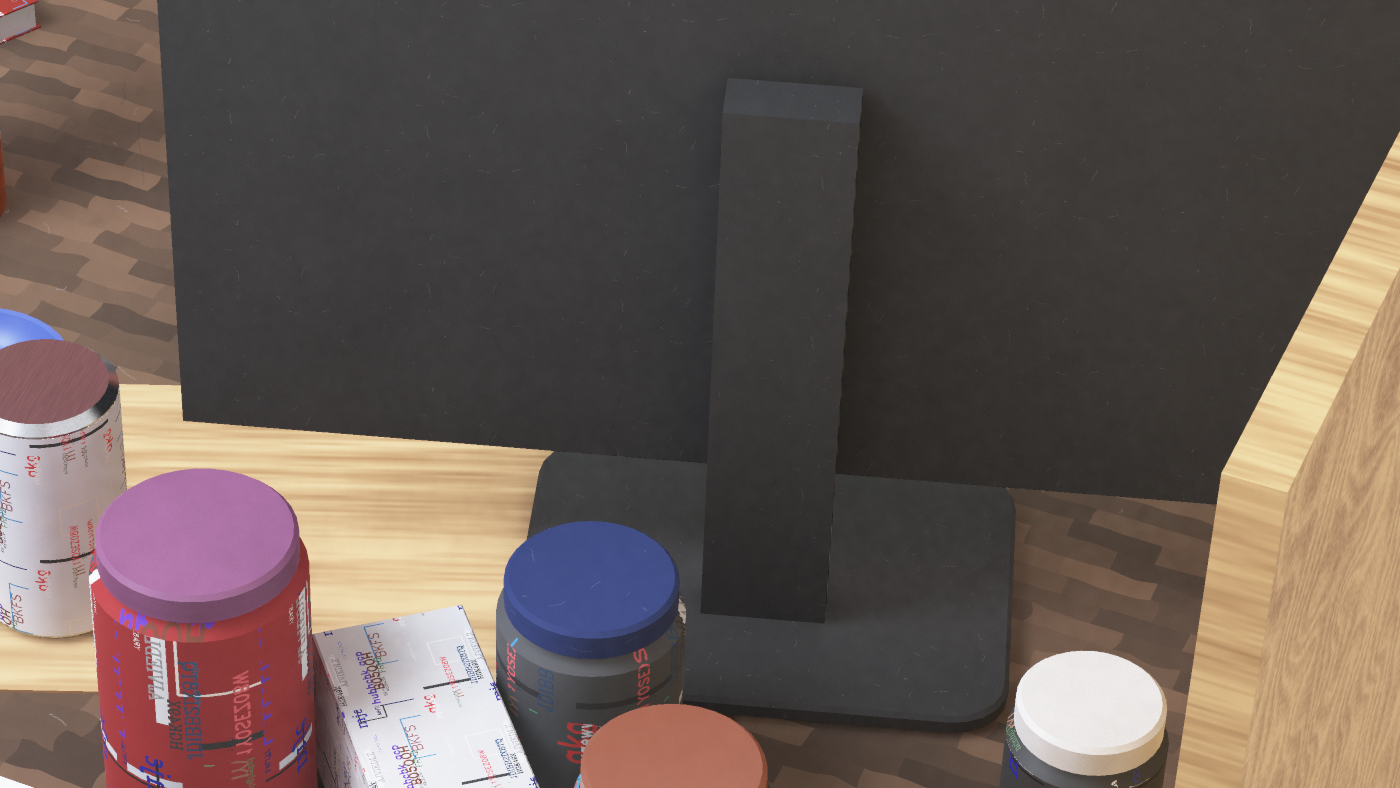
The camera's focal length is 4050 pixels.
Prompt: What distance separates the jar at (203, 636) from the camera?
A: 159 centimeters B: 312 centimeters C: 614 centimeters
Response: A

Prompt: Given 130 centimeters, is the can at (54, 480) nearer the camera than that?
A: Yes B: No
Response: B

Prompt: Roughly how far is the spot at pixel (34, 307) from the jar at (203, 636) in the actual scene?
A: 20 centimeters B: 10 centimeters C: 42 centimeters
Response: C

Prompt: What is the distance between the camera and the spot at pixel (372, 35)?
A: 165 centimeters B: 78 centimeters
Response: A

